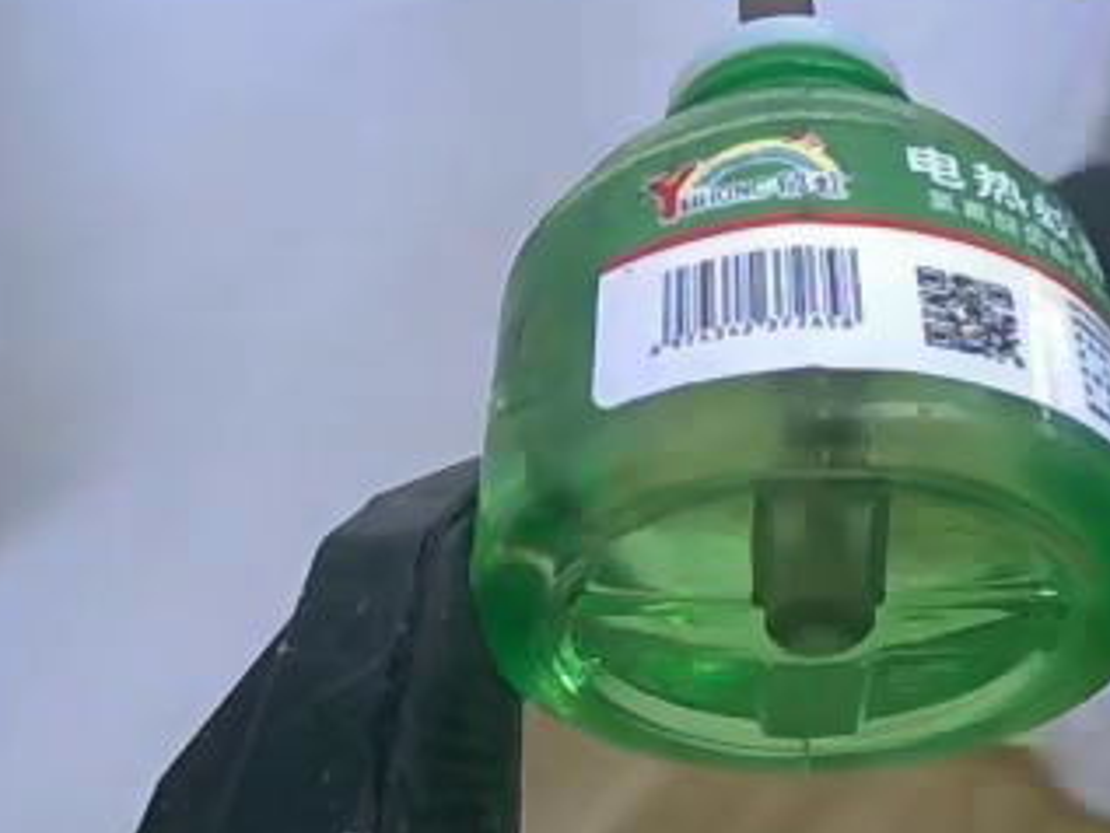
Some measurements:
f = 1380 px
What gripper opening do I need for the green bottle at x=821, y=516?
Best guess: 5 centimetres.
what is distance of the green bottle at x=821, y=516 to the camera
It's roughly 8 centimetres from the lens.
